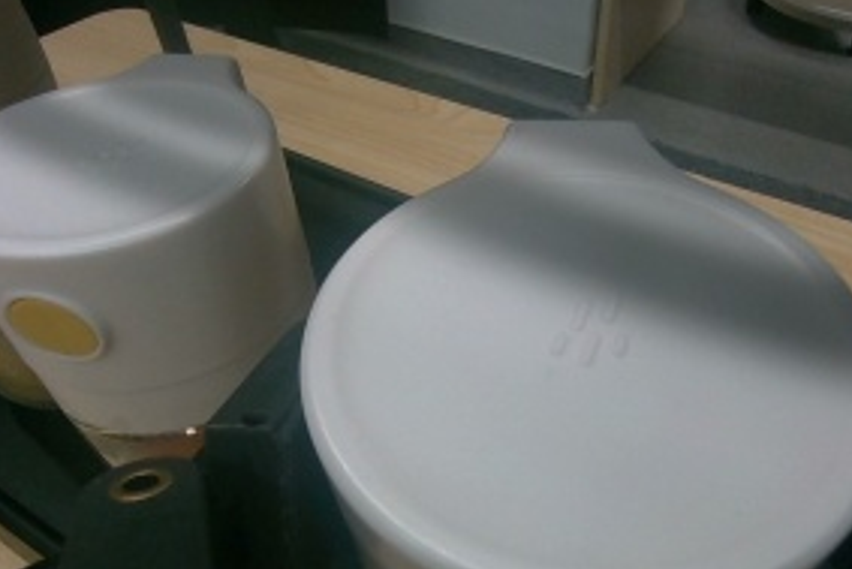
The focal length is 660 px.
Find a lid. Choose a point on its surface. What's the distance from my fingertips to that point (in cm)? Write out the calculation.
Where the fingertips would meet: at (557, 346), depth ~ 11.2 cm
Lid: at (597, 389), depth ~ 6.9 cm
Forward = object depth - fingertip depth = 6.9 - 11.2 = -4.3 cm
Right of the fingertips ~ 0.1 cm
Down from the fingertips ~ 0.2 cm
Straight-line distance = sqrt(forward**2 + right**2 + down**2) = sqrt((-4.3)**2 + 0.1**2 + 0.2**2) = 4.3 cm
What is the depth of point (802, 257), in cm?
8.3
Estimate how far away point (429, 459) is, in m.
0.06
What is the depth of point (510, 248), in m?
0.08
